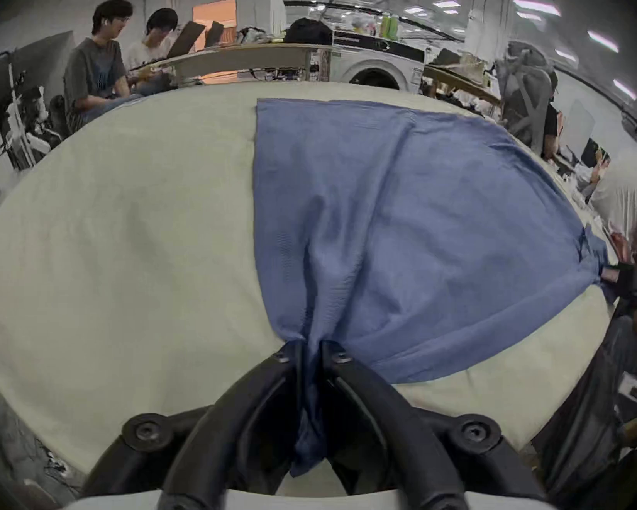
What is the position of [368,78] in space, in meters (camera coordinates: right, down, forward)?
(0.311, -1.055, 1.018)

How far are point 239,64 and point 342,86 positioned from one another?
0.639 m

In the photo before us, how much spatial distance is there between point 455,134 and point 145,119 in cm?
65.5

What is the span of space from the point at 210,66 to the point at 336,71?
2.287ft

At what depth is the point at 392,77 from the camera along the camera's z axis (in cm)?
100.5

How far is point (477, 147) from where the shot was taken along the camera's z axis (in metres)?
0.320

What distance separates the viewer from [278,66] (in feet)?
2.944

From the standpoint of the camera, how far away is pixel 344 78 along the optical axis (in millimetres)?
1007

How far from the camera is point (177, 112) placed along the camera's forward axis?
1.100 ft

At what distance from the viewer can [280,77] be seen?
1.232 meters

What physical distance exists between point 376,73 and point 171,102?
3.778 feet

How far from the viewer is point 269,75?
1.221 meters

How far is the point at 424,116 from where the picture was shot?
1.175 feet

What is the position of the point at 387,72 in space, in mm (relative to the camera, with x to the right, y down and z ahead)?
(427, -1082, 976)

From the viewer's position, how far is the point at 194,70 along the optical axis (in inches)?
30.67

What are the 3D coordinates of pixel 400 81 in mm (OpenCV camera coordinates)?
(517, -1059, 1014)
